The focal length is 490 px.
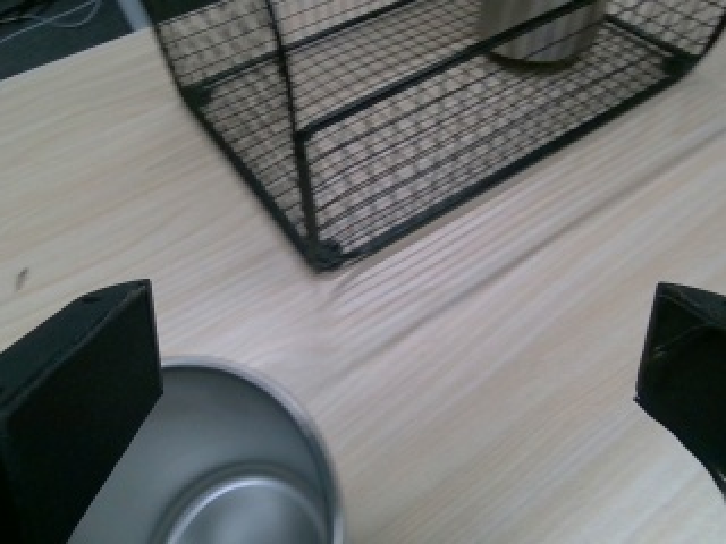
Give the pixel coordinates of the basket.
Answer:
(404, 125)

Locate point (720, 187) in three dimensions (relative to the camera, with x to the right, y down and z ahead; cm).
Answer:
(21.3, -5.1, 29.6)

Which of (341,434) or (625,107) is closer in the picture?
(341,434)

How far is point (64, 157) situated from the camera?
0.332m

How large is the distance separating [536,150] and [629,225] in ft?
0.234

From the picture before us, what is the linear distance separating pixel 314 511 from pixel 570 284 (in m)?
0.169

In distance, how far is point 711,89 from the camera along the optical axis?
35.0 cm

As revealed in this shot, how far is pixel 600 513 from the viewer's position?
0.196m

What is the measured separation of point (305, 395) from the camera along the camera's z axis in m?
0.229

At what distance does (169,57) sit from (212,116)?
46 mm

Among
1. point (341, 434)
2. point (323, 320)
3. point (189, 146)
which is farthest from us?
point (189, 146)

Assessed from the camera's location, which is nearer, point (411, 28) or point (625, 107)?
point (625, 107)

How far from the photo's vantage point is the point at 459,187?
0.300m

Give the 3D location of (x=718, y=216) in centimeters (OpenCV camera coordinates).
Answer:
(20.2, -3.2, 28.2)

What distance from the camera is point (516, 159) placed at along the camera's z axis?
0.312 m

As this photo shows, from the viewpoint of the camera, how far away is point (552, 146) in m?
0.313

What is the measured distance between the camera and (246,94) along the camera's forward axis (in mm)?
363

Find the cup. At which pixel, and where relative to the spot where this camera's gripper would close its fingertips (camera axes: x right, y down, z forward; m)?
(214, 477), offset (-0.066, 0.073, 0.078)

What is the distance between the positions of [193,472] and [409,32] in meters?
0.366
